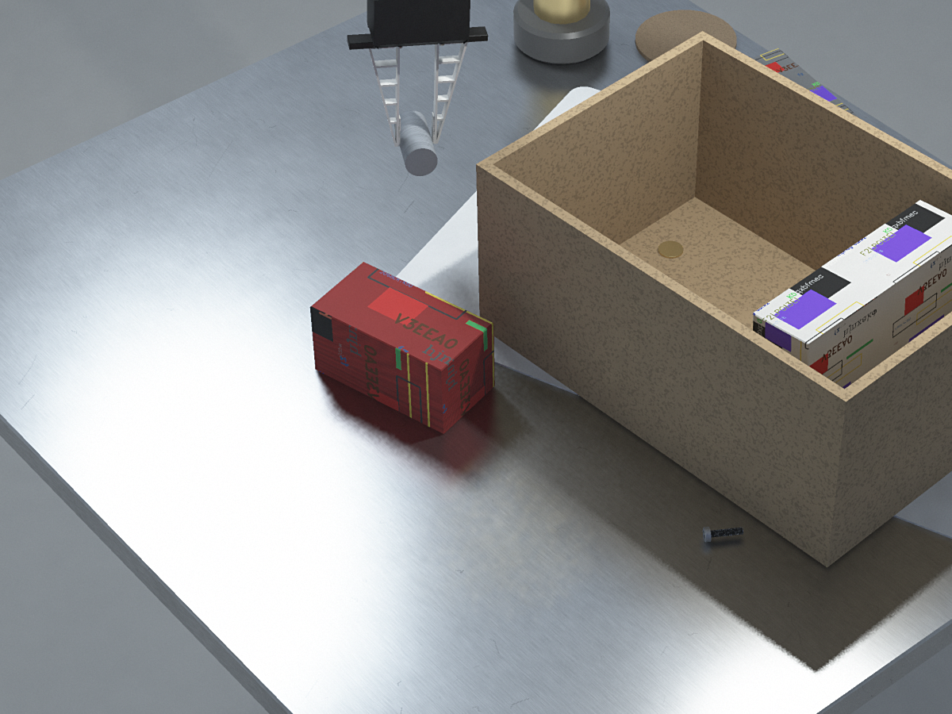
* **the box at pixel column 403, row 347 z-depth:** 1.93 m.
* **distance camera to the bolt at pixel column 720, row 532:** 1.86 m.
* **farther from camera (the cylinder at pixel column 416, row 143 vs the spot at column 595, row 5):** The spot at column 595, row 5.
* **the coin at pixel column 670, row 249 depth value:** 2.11 m.
